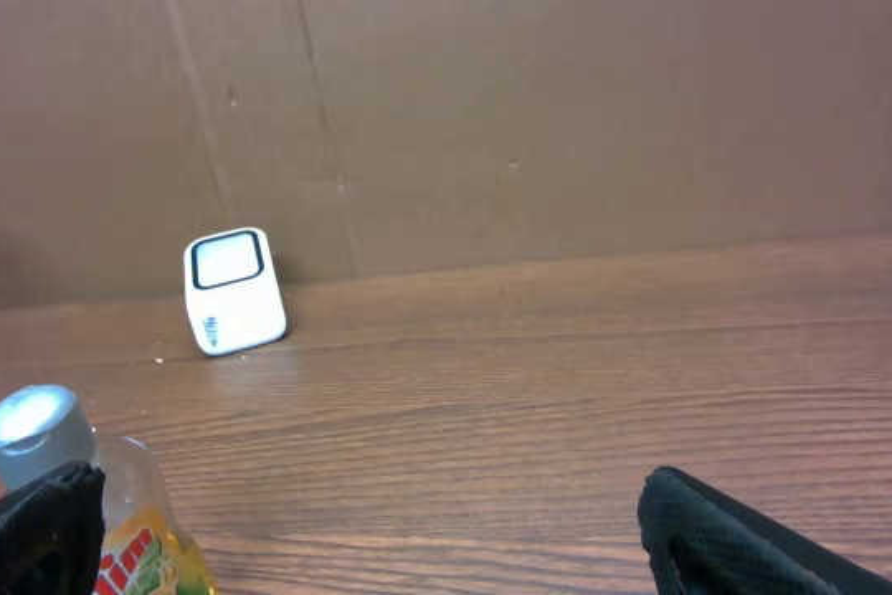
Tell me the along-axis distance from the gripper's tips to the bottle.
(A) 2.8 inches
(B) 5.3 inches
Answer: A
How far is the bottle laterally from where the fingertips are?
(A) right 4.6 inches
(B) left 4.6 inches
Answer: B
